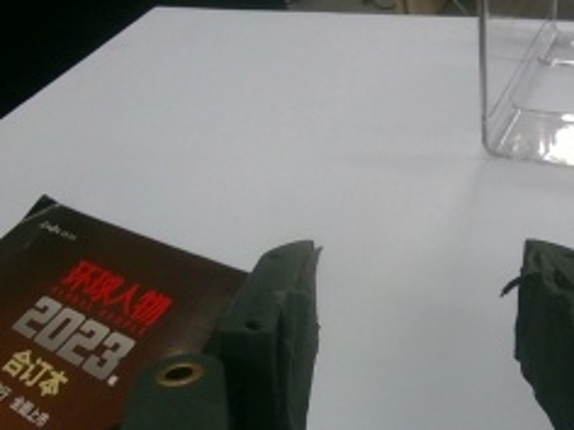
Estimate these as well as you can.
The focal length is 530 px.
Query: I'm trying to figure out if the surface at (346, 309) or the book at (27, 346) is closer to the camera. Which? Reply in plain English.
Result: The surface at (346, 309) is nearer the lens.
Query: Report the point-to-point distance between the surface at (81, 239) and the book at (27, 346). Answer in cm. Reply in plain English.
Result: 7.5 centimetres or so.
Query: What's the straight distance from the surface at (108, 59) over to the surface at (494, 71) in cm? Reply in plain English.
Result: 38.8 centimetres or so.
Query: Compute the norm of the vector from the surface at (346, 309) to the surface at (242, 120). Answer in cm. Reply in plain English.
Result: They're about 19.7 centimetres apart.
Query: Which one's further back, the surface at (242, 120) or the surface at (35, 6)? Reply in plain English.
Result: It's the surface at (35, 6).
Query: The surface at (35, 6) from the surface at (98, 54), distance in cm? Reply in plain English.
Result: Around 94.4 centimetres, point to point.
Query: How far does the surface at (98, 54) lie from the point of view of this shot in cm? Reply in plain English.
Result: Depth: 55.1 centimetres.
